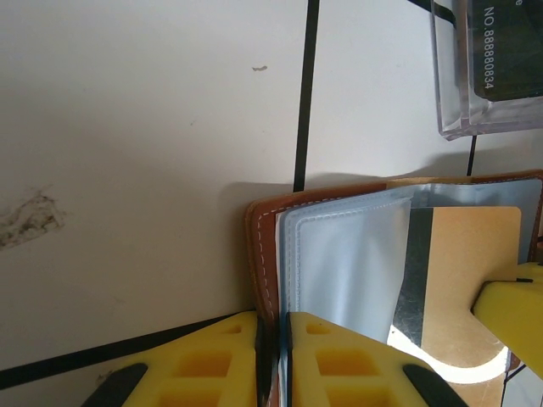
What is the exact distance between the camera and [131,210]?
0.234 feet

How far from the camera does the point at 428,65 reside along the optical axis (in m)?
0.121

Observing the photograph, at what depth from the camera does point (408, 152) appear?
0.123 m

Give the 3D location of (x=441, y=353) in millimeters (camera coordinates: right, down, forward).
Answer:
(66, 57, 128)

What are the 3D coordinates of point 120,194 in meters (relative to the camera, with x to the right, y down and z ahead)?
(-0.031, -0.002, 0.070)

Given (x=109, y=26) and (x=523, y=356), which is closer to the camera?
(x=109, y=26)

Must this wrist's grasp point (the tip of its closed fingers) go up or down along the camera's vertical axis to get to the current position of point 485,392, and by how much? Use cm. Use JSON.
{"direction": "down", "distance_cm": 4.2}

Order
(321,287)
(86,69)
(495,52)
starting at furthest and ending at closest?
(495,52)
(321,287)
(86,69)

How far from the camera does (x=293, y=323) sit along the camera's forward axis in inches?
3.21

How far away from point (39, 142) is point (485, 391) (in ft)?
0.567

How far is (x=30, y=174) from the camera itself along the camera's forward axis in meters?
0.060

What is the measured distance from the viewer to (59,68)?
0.197 feet

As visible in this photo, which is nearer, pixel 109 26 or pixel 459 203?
pixel 109 26

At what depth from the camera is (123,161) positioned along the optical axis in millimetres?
69

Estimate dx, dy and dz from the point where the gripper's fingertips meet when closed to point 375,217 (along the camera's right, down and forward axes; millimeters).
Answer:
(32, -30, 13)

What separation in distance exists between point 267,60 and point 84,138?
1.83 inches

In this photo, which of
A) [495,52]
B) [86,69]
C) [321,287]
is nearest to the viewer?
[86,69]

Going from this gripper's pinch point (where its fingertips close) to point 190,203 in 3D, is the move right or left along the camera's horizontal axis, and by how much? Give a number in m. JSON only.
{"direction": "left", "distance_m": 0.020}

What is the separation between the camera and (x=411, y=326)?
0.123 metres

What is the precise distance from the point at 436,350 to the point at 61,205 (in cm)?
13.3

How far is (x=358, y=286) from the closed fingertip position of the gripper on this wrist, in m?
0.031

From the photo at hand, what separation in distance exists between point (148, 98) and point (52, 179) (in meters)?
0.024

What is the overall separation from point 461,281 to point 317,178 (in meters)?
0.072

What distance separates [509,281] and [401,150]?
0.065 metres

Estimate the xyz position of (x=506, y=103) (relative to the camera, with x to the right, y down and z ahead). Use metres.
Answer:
(0.090, -0.039, 0.127)

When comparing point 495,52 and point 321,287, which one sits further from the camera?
point 495,52

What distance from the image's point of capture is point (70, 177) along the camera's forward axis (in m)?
0.064
